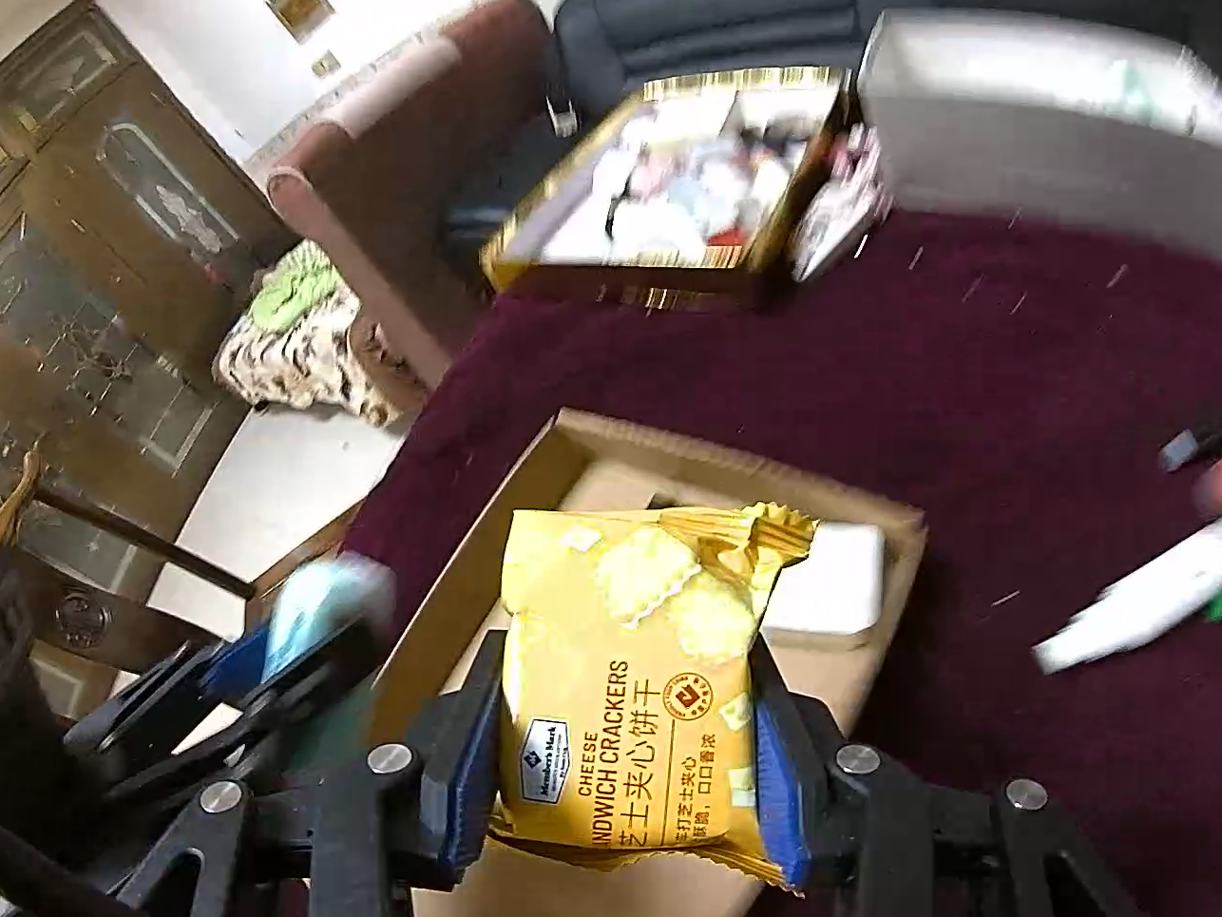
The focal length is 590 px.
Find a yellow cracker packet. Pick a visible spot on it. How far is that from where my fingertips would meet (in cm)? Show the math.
Where the fingertips would meet: at (624, 666), depth ≈ 12.9 cm
Yellow cracker packet: at (640, 685), depth ≈ 9.8 cm
Ahead = object depth - fingertip depth = 9.8 - 12.9 = -3.1 cm
Right of the fingertips ≈ 0.3 cm
Down from the fingertips ≈ -0.5 cm
Straight-line distance = √(ahead² + right² + down²) = √((-3.1)² + 0.3² + (-0.5)²) = 3.2 cm
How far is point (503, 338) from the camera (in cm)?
42.5
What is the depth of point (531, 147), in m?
1.25
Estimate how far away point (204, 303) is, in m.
2.33
